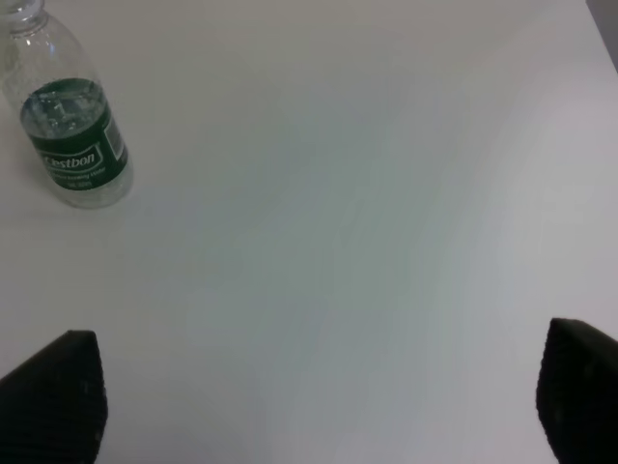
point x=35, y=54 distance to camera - 32.6 cm
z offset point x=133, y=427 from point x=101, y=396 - 21.6 cm
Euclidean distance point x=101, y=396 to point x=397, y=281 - 30.1 cm
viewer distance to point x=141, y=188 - 44.2 cm
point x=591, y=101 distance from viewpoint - 52.8 cm
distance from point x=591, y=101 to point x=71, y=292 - 45.6 cm
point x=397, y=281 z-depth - 40.3 cm
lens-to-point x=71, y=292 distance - 38.6 cm
